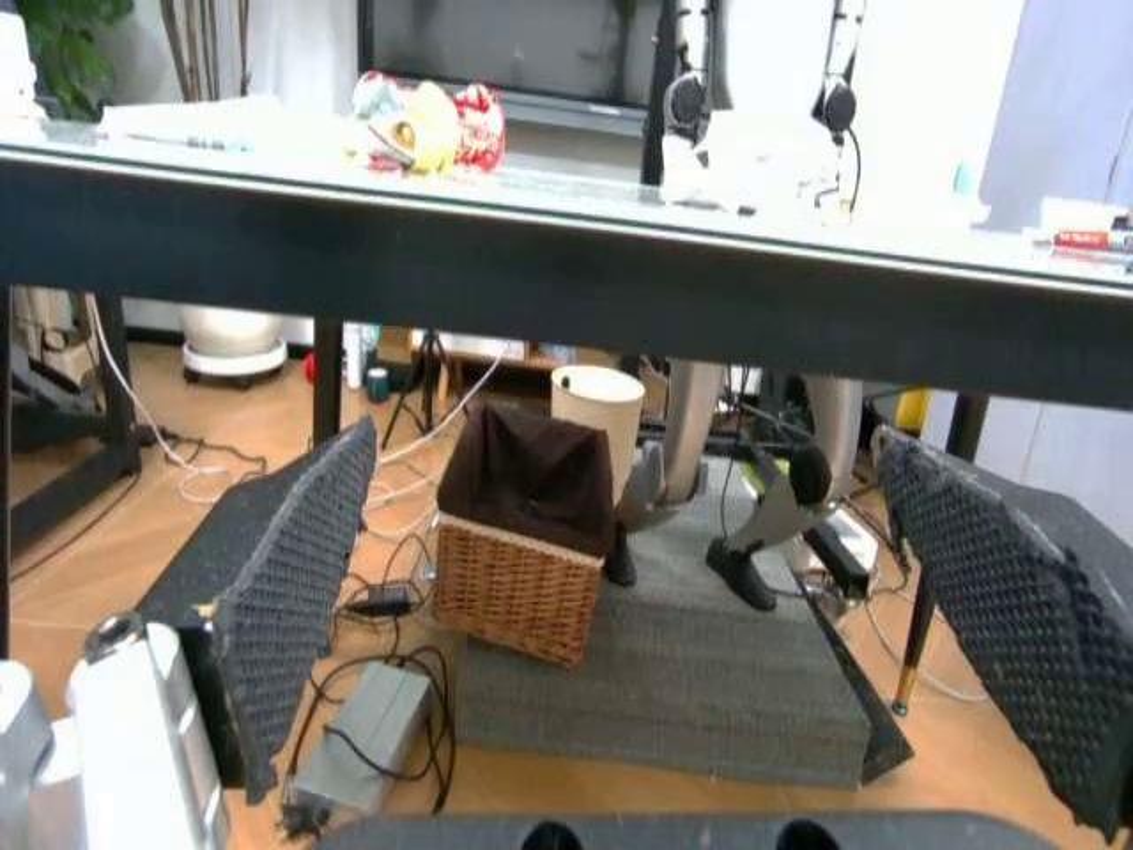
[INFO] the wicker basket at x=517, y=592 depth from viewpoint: 1038 mm.
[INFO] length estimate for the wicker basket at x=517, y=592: 282 mm.
